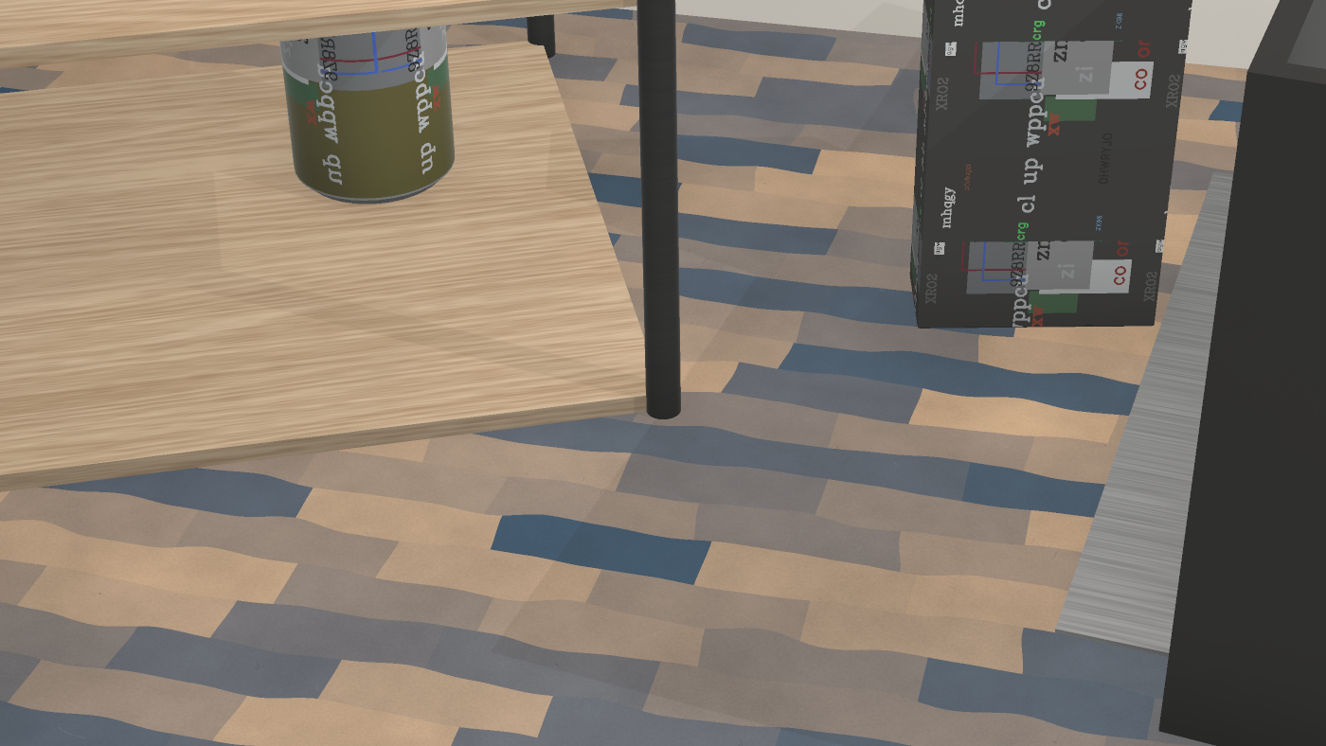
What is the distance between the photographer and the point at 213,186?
990 mm

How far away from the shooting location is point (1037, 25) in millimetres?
836

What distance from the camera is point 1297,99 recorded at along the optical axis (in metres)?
0.599

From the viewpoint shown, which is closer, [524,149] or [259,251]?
[259,251]

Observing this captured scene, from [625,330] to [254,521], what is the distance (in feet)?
0.531

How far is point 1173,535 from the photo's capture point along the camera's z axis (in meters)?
0.799

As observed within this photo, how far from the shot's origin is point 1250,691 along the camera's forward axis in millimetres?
702

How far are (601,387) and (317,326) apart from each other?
115 mm

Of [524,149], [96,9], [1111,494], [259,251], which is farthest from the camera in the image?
[524,149]

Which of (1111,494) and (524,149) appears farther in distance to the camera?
(524,149)

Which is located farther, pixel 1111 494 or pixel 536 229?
pixel 536 229

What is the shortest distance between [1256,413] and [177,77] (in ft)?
1.905

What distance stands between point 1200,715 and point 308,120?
43.6 cm

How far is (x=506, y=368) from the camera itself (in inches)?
34.51

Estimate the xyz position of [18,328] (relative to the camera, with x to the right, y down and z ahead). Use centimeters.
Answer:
(-24.1, -1.7, 90.4)

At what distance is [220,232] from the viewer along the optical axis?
3.148 feet

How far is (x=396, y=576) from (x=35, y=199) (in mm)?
291

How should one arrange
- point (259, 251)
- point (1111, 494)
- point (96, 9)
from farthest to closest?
point (259, 251) → point (1111, 494) → point (96, 9)

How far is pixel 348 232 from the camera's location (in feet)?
3.143

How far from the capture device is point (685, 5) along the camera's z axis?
1399 mm

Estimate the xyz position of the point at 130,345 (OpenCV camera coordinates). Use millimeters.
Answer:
(-197, -10, 893)

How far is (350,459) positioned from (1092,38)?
296 mm

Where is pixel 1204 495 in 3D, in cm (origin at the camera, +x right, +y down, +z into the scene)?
(15.0, 3.4, 67.2)
